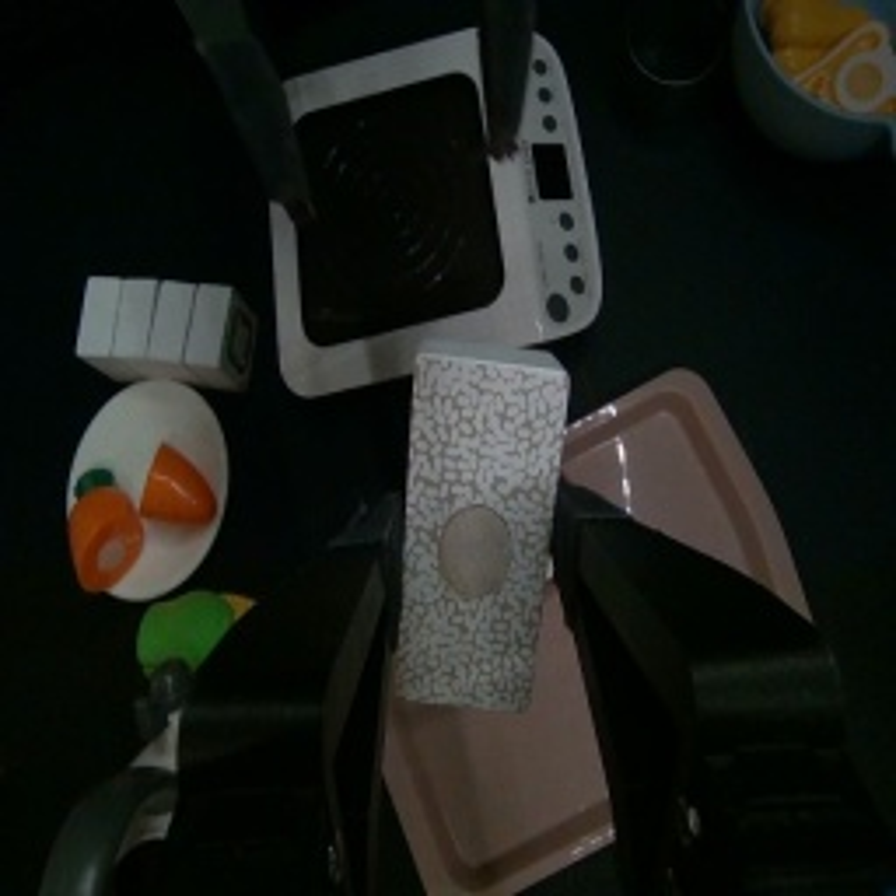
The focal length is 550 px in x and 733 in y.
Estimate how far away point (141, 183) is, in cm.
40.3
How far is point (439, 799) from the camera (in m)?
0.301
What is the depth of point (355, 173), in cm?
36.0
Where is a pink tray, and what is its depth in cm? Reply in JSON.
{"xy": [491, 803], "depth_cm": 29.9}
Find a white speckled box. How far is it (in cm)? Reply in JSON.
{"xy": [488, 421], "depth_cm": 12.5}
